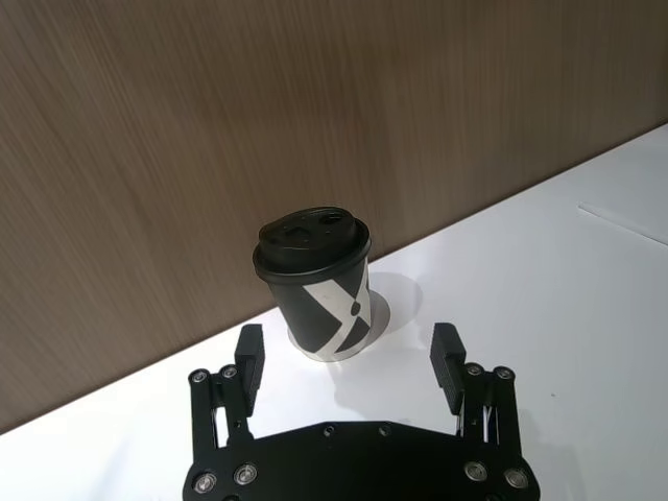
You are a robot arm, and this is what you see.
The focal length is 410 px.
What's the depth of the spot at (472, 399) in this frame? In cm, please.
13.1 cm.
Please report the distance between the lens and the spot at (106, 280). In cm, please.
32.9 cm.
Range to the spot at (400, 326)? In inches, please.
13.4 in.
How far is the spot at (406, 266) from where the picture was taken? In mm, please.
415 mm.
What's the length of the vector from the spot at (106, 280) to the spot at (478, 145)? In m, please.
0.382 m.
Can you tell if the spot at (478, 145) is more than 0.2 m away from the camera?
Yes.
